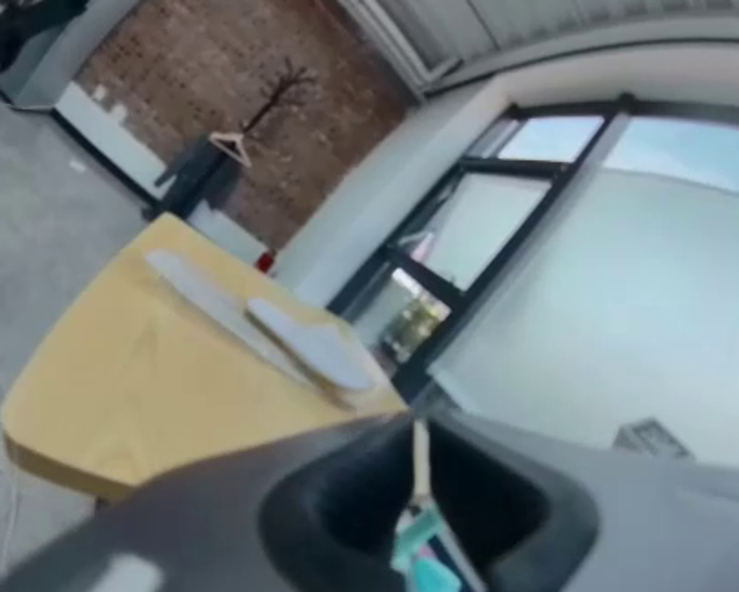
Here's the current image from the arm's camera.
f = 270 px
**Say which is more distant from the camera: the surface at (235,113) or the surface at (619,77).
Options: the surface at (619,77) | the surface at (235,113)**
the surface at (235,113)

**Find the distance between the surface at (617,75) and the camera.
Options: 77.5 centimetres | 161.1 centimetres**
77.5 centimetres

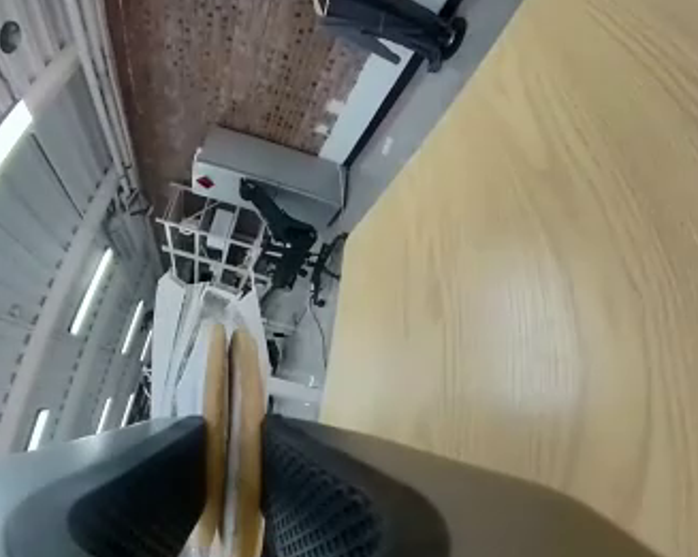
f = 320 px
**Say which is more distant from the camera: the surface at (37,161) or the surface at (41,274).
Options: the surface at (41,274) | the surface at (37,161)**
the surface at (41,274)

**Find the distance between the surface at (385,161) and the camera.
Options: 121.6 centimetres | 234.7 centimetres**
234.7 centimetres

